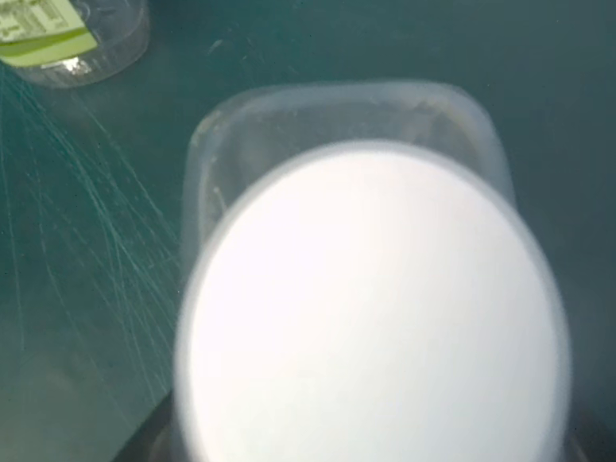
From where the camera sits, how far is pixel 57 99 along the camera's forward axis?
0.23 meters

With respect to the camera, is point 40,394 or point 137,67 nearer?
point 40,394

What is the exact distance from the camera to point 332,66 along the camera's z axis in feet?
0.79

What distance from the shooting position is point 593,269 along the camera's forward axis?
0.749 ft

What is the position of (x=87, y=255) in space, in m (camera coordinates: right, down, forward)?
(-0.085, 0.007, 0.225)

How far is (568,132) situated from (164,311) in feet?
0.62

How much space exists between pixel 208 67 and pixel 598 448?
206mm

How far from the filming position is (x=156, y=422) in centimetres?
8.9

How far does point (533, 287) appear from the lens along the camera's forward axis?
7.2 cm

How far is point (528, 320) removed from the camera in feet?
0.24

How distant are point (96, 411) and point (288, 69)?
0.15 metres

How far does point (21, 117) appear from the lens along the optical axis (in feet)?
0.76

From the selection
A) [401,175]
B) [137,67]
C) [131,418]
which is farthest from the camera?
[137,67]

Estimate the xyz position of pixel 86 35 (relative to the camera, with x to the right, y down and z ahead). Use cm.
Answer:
(-8.4, -7.0, 20.1)

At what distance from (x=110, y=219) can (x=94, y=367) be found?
0.05 meters

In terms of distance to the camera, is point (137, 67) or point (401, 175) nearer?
point (401, 175)

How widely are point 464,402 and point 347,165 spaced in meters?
0.03

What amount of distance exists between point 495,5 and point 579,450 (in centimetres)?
22.3

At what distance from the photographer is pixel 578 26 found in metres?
0.25

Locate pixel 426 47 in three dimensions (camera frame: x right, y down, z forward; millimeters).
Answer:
(58, -83, 244)

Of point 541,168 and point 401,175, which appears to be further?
point 541,168

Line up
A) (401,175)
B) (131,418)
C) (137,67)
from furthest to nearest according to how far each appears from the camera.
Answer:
(137,67) > (131,418) > (401,175)

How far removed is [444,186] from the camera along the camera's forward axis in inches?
2.98
